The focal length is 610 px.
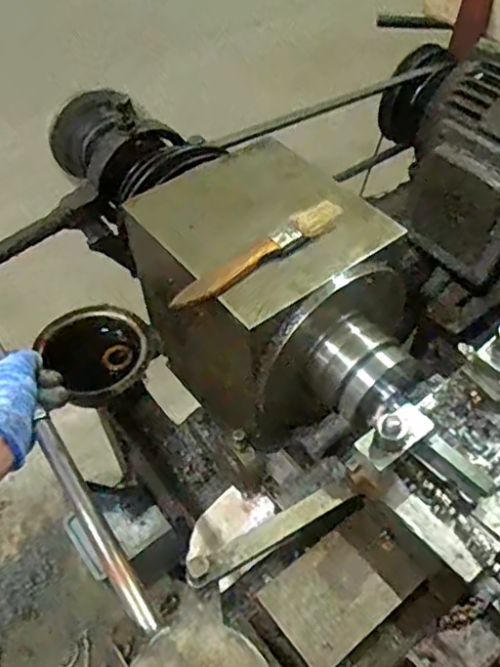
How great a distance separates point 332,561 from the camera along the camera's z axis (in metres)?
0.45

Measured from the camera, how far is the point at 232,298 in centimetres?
43.4

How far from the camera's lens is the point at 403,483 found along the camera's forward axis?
43.3 cm

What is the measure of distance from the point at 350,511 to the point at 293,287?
174mm

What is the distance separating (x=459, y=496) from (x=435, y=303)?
31.7cm

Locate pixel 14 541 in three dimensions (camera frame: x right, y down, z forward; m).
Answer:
(-0.524, 0.462, 1.408)

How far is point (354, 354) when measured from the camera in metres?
0.45

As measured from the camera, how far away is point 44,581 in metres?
1.31

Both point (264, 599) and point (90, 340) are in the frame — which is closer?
point (264, 599)

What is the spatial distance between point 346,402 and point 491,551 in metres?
0.14

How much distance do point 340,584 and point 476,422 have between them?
157mm

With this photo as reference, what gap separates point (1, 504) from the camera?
142.6 cm

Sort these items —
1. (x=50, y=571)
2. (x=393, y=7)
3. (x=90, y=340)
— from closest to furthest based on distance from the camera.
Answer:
(x=90, y=340) < (x=393, y=7) < (x=50, y=571)

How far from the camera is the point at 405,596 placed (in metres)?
0.43

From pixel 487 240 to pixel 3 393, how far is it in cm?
48.0

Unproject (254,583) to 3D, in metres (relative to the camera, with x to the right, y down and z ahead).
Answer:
(0.003, 0.181, 0.452)

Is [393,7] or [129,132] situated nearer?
[129,132]

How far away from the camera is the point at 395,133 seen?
0.77 meters

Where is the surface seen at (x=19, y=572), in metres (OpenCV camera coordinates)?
(-0.484, 0.501, 1.329)

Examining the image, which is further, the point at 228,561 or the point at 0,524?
the point at 0,524

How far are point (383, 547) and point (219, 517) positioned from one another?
0.714ft

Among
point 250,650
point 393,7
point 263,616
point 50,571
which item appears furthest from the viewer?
point 50,571

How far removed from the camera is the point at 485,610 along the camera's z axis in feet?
1.41
